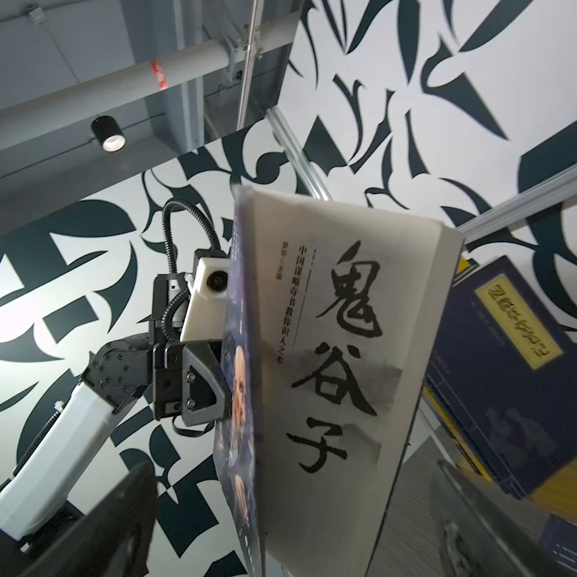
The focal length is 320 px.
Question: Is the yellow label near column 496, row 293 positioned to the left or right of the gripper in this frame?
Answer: Right

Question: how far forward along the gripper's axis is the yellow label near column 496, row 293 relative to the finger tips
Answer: 23.9 centimeters

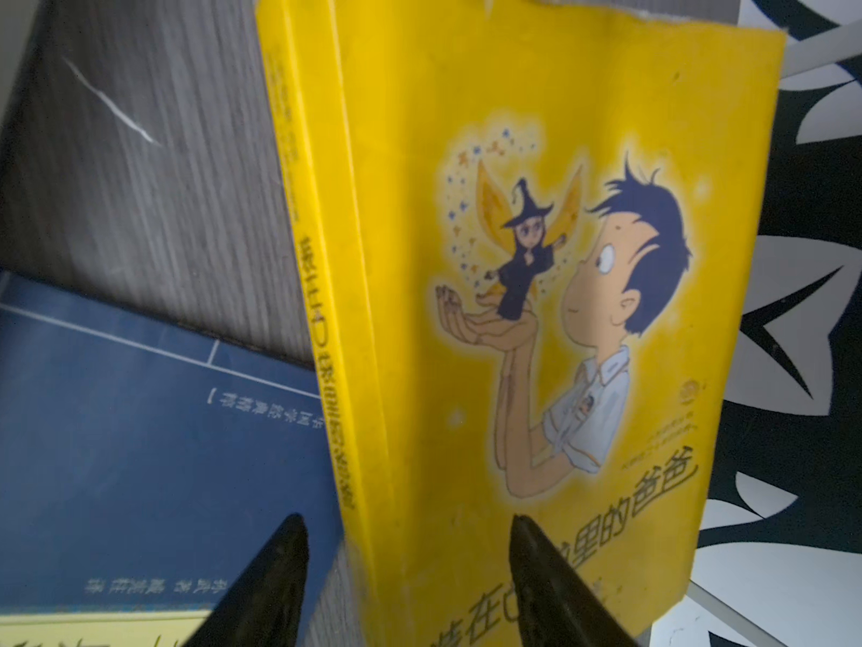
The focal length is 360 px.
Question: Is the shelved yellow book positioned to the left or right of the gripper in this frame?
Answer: Right

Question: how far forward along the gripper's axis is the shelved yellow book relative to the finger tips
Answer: 3.6 centimeters

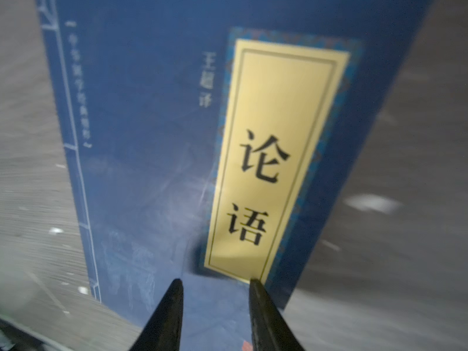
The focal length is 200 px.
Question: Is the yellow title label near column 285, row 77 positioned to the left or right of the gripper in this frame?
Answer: Right

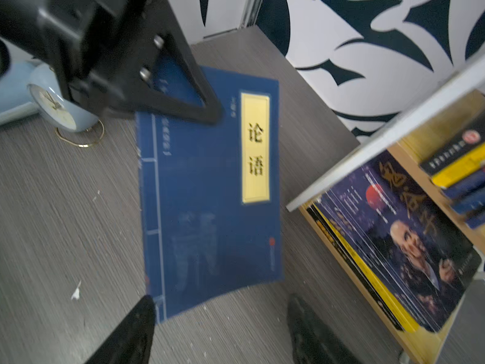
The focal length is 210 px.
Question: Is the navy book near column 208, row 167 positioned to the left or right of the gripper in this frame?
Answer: Left

